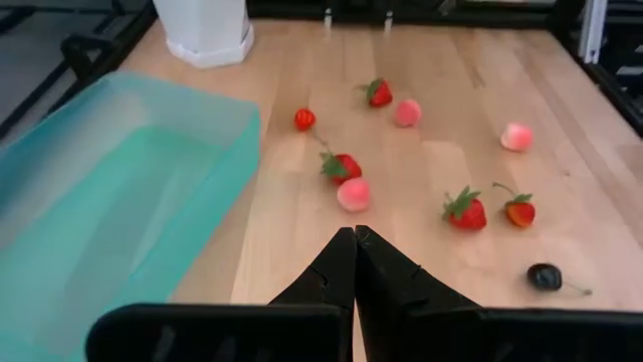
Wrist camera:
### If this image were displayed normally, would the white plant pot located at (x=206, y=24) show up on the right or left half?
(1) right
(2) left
2

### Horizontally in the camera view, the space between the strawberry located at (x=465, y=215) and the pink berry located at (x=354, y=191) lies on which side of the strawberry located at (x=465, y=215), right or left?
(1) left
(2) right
1

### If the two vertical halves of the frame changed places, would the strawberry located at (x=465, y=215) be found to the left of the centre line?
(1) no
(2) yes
2

